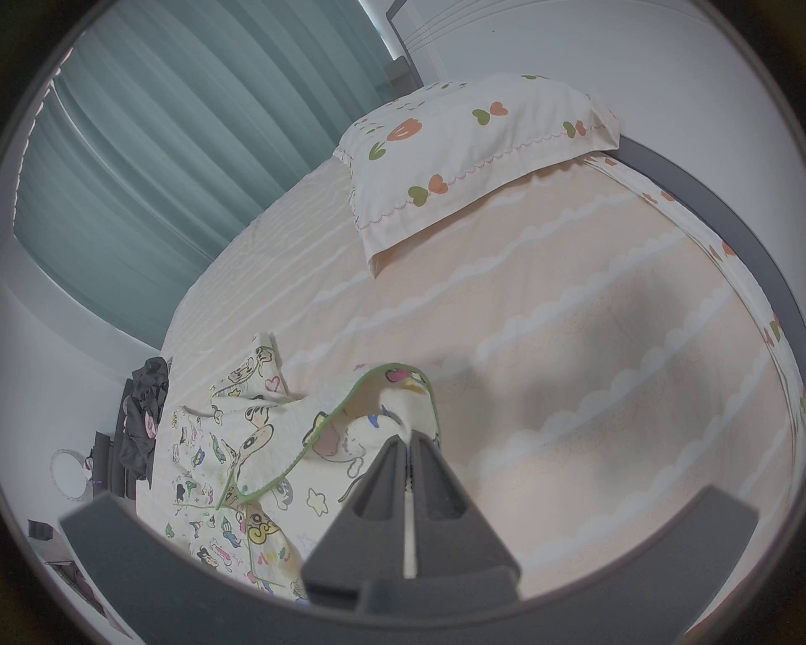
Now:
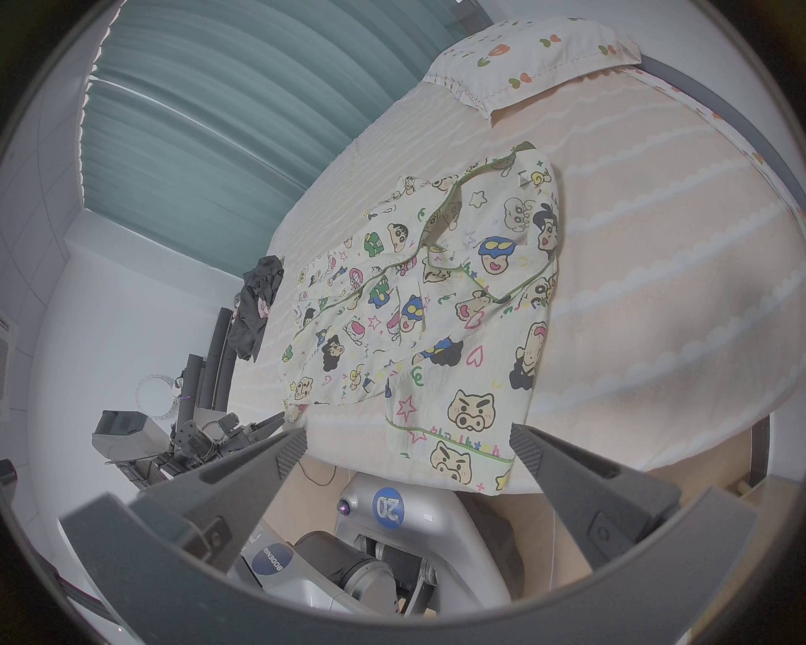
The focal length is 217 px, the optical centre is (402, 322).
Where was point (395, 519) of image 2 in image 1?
out of view
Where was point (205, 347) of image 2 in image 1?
[112, 423]
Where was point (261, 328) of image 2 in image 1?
[150, 452]
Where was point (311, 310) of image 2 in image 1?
[181, 488]
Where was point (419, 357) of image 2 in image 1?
out of view
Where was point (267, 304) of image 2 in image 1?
[154, 421]
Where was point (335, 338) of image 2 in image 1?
[205, 550]
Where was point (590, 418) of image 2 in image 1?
out of view
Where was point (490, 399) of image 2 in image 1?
out of view
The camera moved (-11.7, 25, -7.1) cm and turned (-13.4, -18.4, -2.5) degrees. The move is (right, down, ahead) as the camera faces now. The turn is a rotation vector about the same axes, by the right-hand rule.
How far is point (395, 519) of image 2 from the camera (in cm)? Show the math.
Match in image 1: out of view, so can't triangulate
Depth by eye ~ 37.1 cm
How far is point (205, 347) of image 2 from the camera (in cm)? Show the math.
Match in image 1: (112, 423)
Lens distortion: too large to triangulate
Depth by eye ~ 211.9 cm
